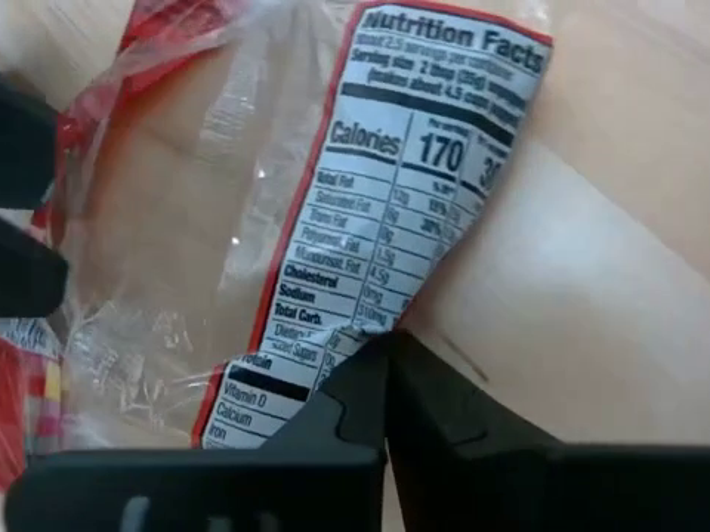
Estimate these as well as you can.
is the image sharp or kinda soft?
Kinda soft, small print is blurry

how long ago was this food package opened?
Can't tell from the photo when it was opened.

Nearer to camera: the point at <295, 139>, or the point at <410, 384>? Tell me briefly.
Pretty sure it's the point at <410, 384>.

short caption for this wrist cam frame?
Gripper over crumpled clear plastic food packaging

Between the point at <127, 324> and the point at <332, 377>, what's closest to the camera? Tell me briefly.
That's the point at <332, 377>.

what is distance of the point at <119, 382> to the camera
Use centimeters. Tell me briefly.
10.6 cm from the camera.

